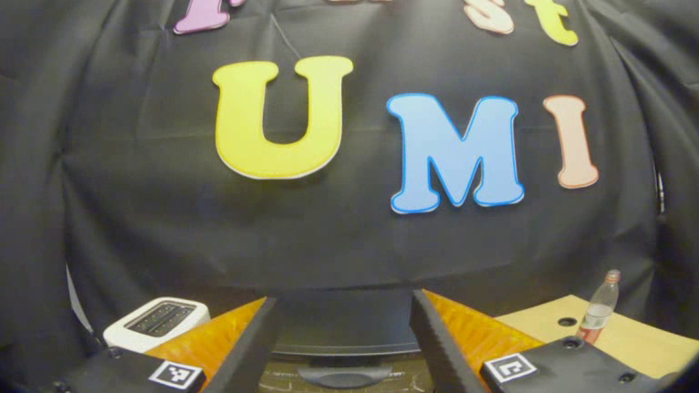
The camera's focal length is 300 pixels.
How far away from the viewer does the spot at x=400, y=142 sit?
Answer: 66.2 centimeters.
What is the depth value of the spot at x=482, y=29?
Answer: 70.0 centimeters.
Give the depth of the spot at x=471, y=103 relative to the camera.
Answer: 68.3 centimeters.
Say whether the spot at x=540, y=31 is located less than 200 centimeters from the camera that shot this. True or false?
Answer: True.
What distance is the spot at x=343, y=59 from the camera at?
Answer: 65.3 centimeters.
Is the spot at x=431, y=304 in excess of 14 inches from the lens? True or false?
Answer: False.
